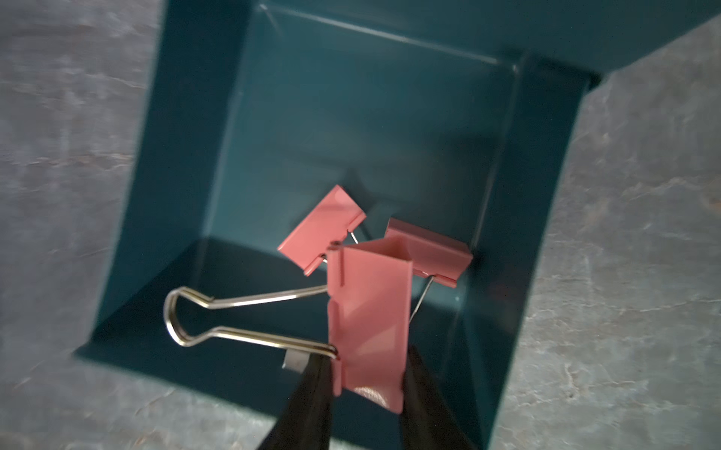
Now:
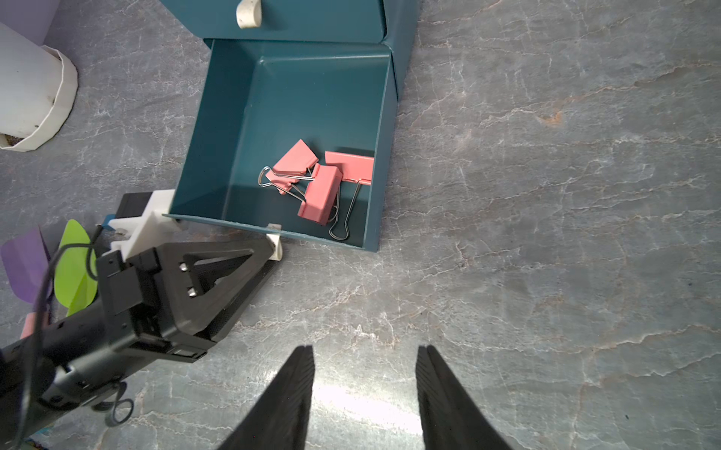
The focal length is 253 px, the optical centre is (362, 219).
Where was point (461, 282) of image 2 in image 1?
[567, 418]
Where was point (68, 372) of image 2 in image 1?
out of view
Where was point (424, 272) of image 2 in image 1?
[518, 399]
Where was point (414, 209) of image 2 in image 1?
hidden
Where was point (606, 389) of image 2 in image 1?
out of view
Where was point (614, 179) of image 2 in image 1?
out of view
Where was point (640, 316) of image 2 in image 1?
out of view
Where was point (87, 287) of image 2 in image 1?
out of view
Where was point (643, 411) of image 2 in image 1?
out of view
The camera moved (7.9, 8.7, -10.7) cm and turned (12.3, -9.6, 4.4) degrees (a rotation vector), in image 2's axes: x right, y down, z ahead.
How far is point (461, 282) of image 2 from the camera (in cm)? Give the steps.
Match in image 1: (567, 418)
Lens distortion: small, but non-square pixels can throw off triangulation
Depth ≈ 21.6 cm
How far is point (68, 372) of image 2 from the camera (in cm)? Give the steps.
Match in image 1: out of view, so can't triangulate
Depth ≈ 16.0 cm
